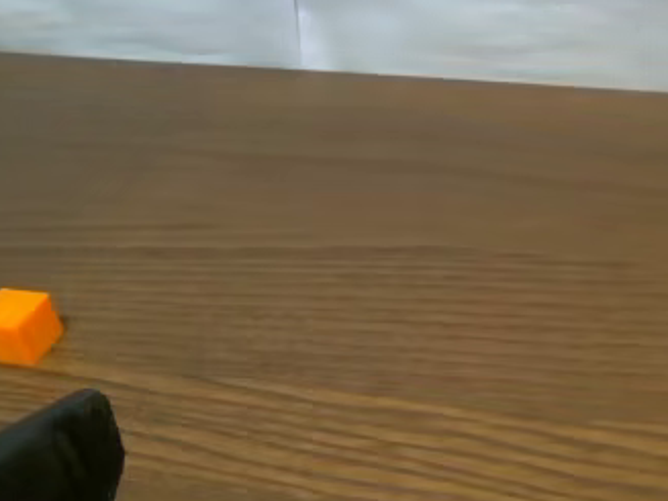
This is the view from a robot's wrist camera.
The spot at pixel x=213, y=287 further away than the spot at pixel x=184, y=19?

No

Straight-line distance, the spot at pixel x=41, y=252 to the spot at pixel x=648, y=152? [m] No need to be exact.

0.42

How far is the spot at pixel x=648, y=152 from me, looking through this camera? [m] No need to be exact.

0.48

Under 0.27 m from the camera, the spot at pixel x=417, y=262?

No

Camera-wise, the spot at pixel x=41, y=252 or the spot at pixel x=436, y=322, which is closer?

spot at pixel x=436, y=322

quick q: the spot at pixel x=538, y=109 under 1.3 m from the cam?

Yes

